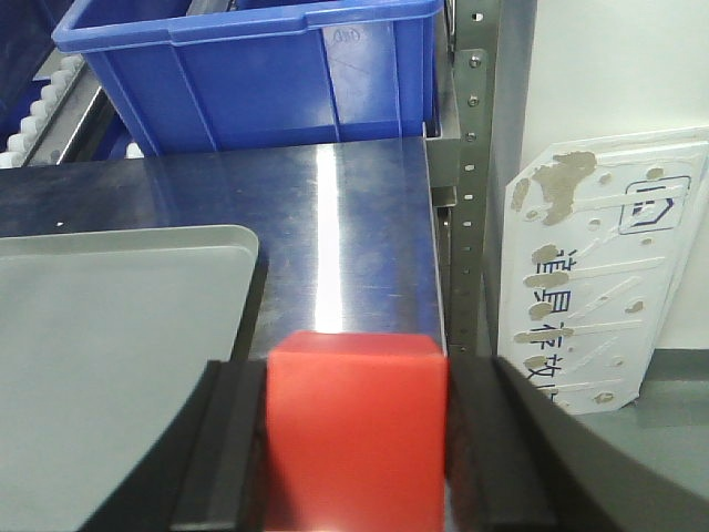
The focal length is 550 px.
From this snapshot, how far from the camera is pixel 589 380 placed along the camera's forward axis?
114.6cm

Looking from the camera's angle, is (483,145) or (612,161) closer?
(483,145)

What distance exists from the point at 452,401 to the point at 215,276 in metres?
0.37

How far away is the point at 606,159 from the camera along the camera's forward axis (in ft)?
2.66

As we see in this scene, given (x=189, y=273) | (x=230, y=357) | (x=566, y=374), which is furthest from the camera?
(x=566, y=374)

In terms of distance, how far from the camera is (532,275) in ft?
3.12

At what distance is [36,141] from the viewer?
685 millimetres

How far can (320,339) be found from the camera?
4.20 inches

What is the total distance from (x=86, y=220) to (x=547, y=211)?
25.64 inches

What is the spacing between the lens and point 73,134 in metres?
0.67

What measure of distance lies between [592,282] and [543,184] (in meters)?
0.24

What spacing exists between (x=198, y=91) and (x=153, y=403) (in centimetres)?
31.8

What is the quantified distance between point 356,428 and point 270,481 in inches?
0.72

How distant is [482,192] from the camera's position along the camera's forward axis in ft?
2.62

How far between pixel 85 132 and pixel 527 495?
736 millimetres

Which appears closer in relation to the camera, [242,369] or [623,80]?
[242,369]

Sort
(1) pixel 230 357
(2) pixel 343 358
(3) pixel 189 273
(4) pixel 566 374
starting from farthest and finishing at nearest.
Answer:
(4) pixel 566 374, (3) pixel 189 273, (1) pixel 230 357, (2) pixel 343 358

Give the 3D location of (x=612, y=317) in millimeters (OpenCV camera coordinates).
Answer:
(476, 130, 1028)

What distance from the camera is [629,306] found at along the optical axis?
1.01 meters

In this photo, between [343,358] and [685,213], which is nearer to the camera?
[343,358]

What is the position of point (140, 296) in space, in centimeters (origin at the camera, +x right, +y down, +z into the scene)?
(-17.0, 3.9, 44.0)

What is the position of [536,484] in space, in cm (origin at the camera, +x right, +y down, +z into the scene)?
(2.6, 3.3, 7.8)

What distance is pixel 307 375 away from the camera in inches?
3.81
